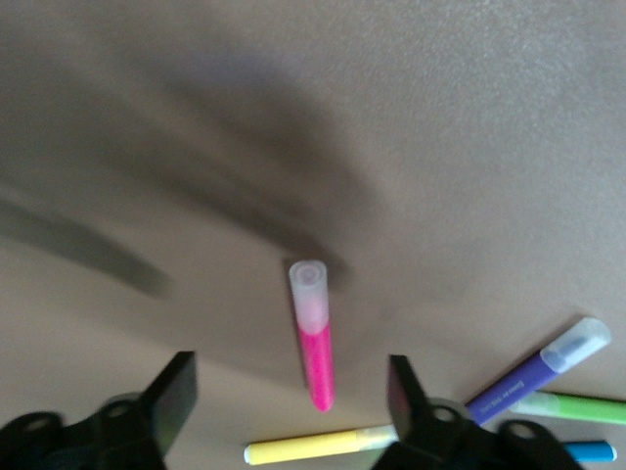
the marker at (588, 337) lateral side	right
